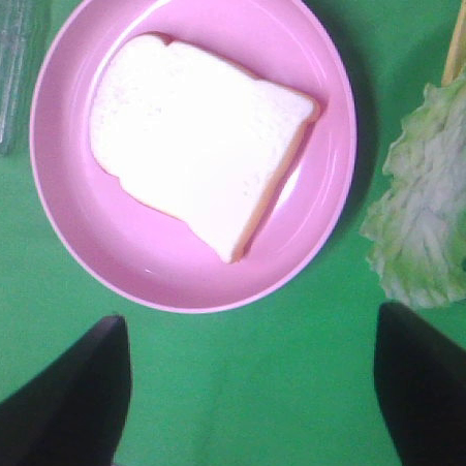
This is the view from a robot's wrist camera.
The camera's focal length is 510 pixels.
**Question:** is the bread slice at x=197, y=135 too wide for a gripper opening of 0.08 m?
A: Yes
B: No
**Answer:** A

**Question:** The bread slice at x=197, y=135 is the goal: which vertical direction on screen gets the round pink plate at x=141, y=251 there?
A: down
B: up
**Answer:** B

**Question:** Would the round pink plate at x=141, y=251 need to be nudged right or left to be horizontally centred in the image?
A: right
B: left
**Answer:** A

